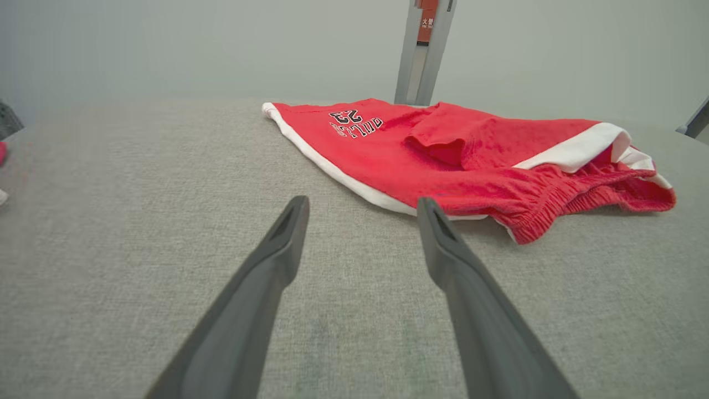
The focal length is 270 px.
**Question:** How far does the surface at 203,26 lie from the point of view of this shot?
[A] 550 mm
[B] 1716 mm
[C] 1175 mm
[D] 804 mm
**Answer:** A

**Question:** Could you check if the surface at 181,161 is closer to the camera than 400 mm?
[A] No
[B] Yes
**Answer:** B

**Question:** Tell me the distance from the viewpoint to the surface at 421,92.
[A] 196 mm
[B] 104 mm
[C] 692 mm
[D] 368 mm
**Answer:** C

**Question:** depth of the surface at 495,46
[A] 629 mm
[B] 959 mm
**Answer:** A

